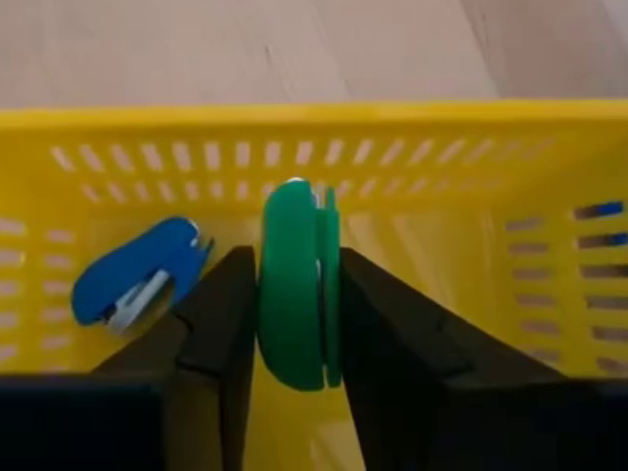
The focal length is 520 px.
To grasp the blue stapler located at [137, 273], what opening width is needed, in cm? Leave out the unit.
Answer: 1.7
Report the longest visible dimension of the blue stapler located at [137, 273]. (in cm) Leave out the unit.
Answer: 3.9
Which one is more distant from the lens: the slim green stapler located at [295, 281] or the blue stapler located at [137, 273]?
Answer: blue stapler
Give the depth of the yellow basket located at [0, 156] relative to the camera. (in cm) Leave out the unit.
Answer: 11.7
